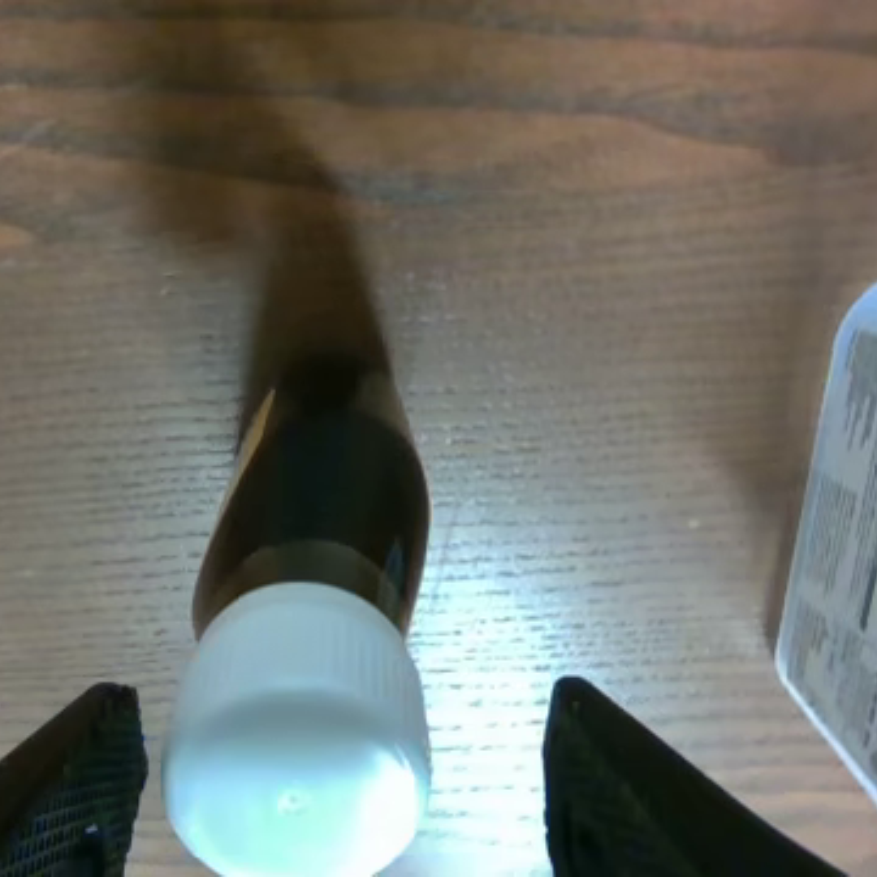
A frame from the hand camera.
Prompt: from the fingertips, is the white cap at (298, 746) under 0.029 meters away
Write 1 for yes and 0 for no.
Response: 1

